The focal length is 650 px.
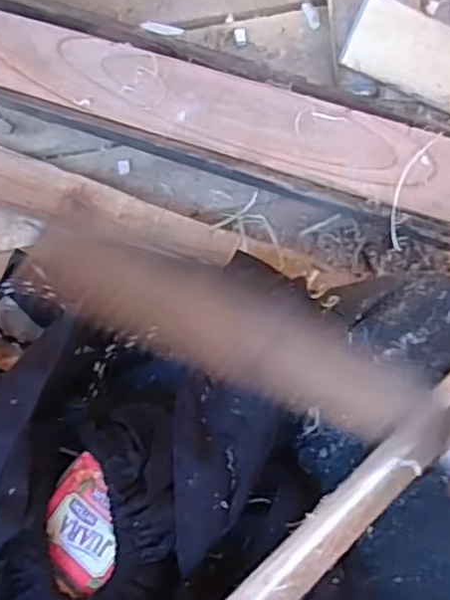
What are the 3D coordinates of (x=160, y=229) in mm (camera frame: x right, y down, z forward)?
(-51, -56, 509)

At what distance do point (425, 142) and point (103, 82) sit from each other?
24.3 cm

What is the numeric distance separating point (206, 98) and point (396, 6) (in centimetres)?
17.6

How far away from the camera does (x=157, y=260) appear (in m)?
0.51

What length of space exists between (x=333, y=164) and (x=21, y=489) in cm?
31.1

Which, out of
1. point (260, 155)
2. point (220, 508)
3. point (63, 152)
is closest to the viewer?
point (220, 508)

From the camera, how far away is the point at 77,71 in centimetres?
48.3

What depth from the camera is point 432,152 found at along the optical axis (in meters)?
0.48

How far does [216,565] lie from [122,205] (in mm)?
287

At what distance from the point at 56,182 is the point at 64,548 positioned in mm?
286

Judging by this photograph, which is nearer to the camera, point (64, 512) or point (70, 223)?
point (64, 512)

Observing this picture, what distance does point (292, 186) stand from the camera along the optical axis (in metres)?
0.48

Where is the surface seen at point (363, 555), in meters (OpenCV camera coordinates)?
(0.065, 0.121, 0.320)

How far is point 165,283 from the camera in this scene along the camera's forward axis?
50.4 centimetres

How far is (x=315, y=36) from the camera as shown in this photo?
0.56 m

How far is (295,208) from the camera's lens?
1.756 ft

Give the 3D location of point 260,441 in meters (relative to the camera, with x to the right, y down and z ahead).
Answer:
(0.017, 0.069, 0.325)

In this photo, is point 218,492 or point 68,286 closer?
point 218,492

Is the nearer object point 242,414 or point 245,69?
point 242,414

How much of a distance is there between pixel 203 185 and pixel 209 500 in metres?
0.29

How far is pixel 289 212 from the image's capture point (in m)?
0.54

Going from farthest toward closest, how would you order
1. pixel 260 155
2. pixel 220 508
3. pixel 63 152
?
pixel 63 152 > pixel 260 155 > pixel 220 508

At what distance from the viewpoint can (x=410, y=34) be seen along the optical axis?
525 millimetres
